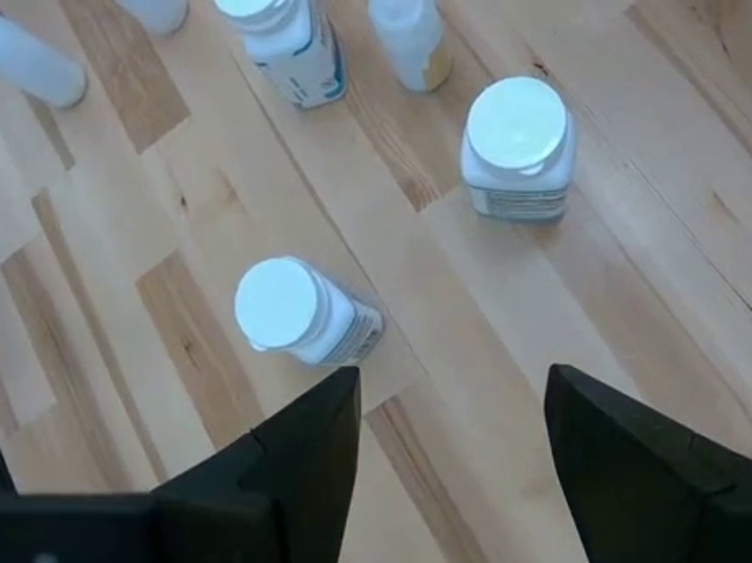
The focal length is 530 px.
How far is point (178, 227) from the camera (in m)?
0.341
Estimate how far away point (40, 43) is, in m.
0.340
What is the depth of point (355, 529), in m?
0.293
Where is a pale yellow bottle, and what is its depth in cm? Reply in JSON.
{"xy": [416, 23], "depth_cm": 25.6}
